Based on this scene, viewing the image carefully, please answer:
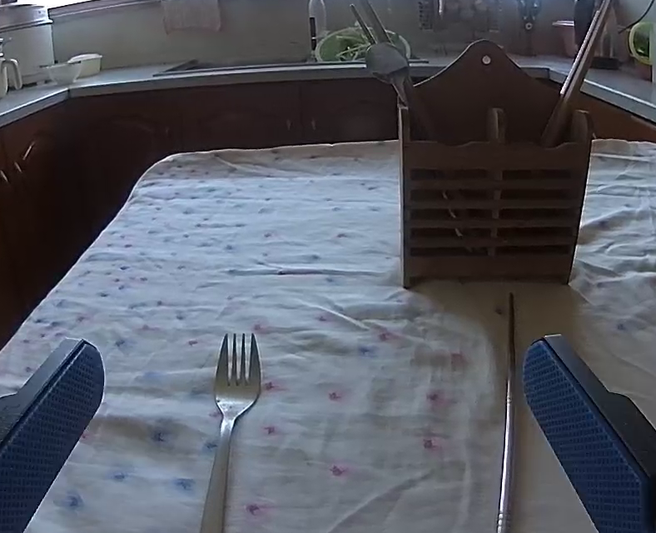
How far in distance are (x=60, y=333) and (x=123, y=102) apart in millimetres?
1198

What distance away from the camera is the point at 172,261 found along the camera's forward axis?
44.6 centimetres

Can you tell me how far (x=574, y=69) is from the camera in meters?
0.36

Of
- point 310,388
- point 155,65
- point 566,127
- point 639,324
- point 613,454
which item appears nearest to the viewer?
point 613,454

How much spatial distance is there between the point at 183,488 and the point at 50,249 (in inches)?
50.35

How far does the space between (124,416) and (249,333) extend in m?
0.11

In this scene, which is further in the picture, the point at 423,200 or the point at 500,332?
the point at 423,200

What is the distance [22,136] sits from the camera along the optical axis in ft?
3.71

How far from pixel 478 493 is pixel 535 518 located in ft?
0.10

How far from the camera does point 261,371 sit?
1.031 ft

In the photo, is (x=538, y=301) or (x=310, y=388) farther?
(x=538, y=301)

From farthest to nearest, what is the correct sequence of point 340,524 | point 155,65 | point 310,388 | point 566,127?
point 155,65 → point 566,127 → point 310,388 → point 340,524

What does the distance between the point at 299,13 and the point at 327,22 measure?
109 millimetres

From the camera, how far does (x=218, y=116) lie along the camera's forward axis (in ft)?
4.50

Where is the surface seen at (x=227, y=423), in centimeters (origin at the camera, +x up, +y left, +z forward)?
(-8.8, 5.4, 27.2)

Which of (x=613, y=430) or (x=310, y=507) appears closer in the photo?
(x=613, y=430)

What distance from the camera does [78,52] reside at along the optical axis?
5.854ft

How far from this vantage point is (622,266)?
401 millimetres

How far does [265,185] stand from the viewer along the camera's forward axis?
2.038 ft

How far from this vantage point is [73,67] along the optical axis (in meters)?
1.44

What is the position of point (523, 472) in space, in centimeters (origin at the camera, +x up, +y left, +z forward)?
(-10.6, -9.8, 23.2)

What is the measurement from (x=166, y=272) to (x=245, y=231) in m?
0.10

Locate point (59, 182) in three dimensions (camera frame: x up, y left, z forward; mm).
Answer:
(222, 775, 1327)
